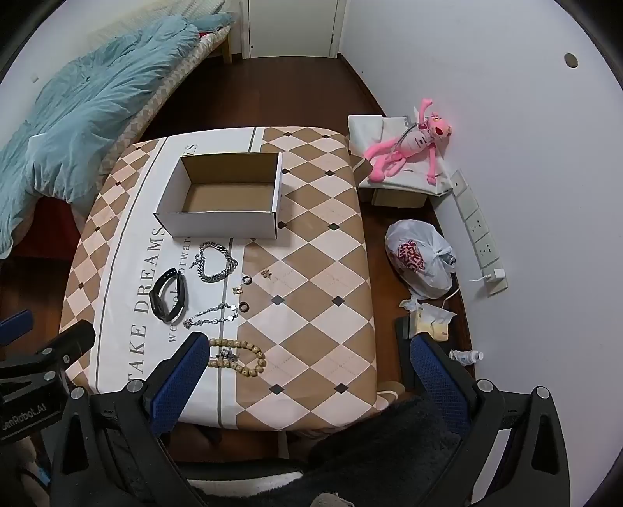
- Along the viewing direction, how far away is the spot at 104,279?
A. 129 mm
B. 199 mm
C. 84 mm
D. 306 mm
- D
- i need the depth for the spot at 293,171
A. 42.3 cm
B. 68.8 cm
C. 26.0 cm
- A
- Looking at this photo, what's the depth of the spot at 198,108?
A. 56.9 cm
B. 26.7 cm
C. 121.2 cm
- C
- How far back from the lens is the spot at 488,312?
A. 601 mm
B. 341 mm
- A
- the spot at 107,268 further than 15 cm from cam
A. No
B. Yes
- B
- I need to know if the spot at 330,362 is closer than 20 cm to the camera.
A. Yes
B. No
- B
